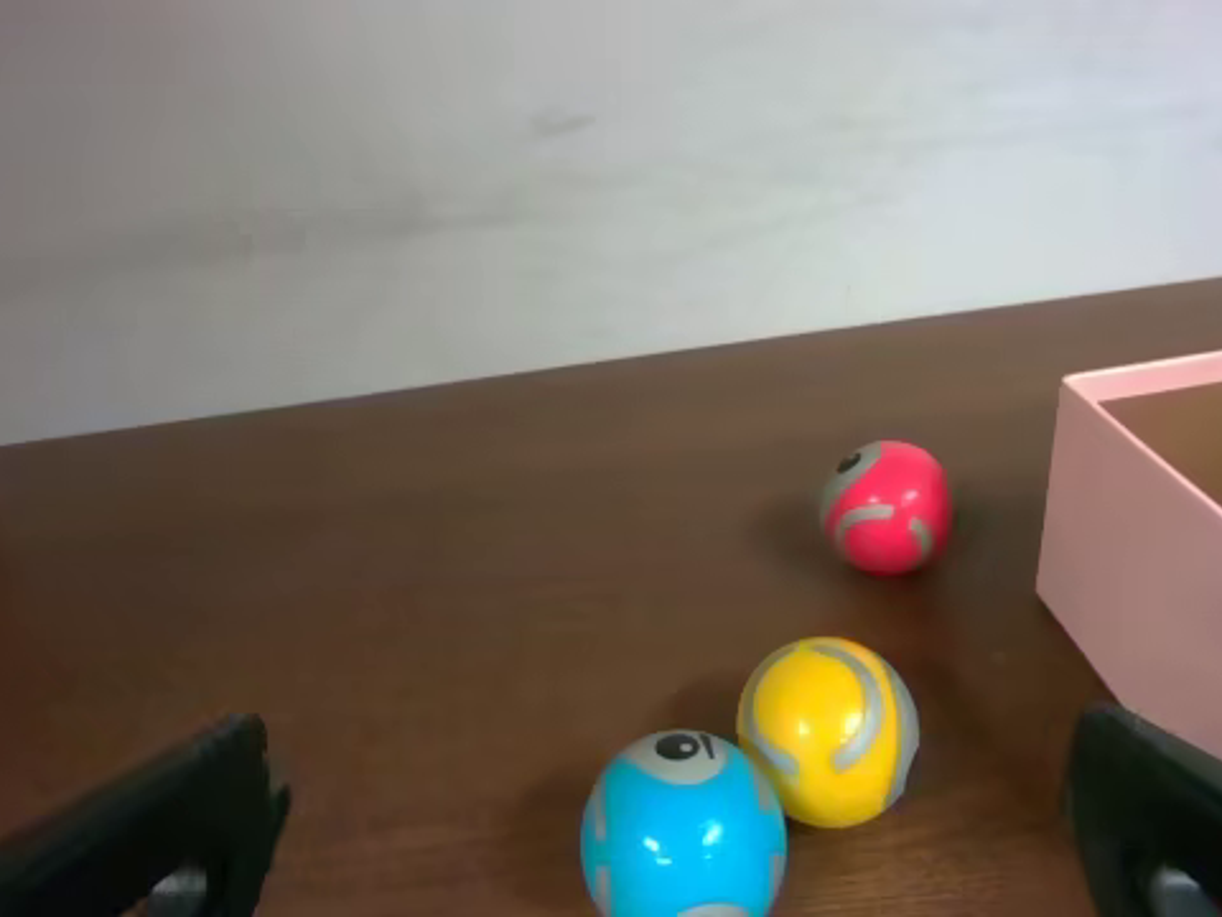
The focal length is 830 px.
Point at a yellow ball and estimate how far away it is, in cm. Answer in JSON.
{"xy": [826, 704], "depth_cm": 25.0}
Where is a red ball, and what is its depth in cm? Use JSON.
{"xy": [884, 508], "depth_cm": 34.8}
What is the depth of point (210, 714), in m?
0.358
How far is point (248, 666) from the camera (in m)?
0.380
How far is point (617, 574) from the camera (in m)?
0.404
